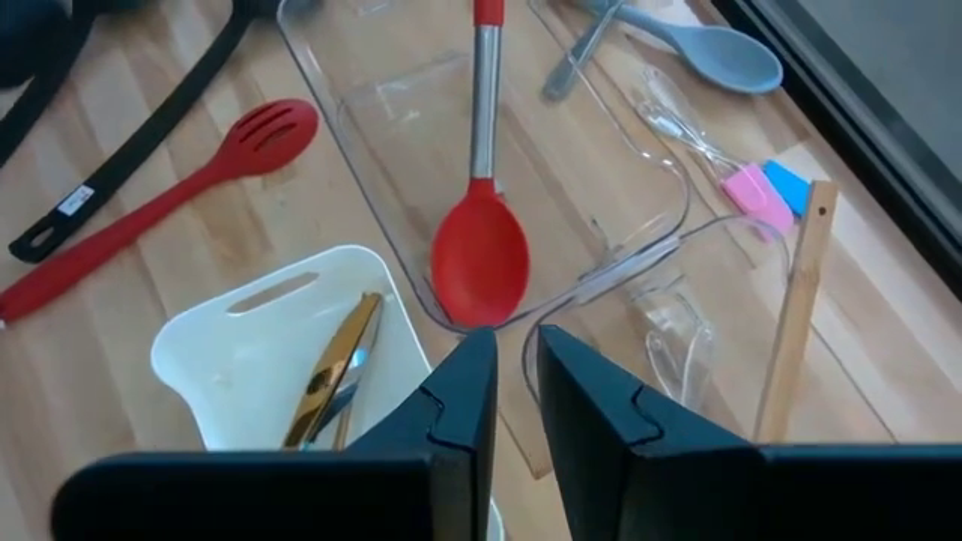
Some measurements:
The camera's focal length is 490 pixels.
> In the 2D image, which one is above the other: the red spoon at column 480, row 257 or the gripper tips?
In the 2D image, the red spoon at column 480, row 257 is above the gripper tips.
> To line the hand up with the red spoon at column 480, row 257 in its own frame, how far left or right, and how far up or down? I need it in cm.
Aligning the claw with the red spoon at column 480, row 257 in the end effector's frame takes 1.0 centimeters to the left and 6.3 centimeters down.
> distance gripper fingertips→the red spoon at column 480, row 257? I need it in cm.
It's 24.7 centimeters.
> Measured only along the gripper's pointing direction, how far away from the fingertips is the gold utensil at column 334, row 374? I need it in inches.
7.0 inches from the fingertips.
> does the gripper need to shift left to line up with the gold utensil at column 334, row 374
Yes.
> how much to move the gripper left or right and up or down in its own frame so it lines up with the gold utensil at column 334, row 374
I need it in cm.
Go 10.5 centimeters to the left and 12.2 centimeters down.
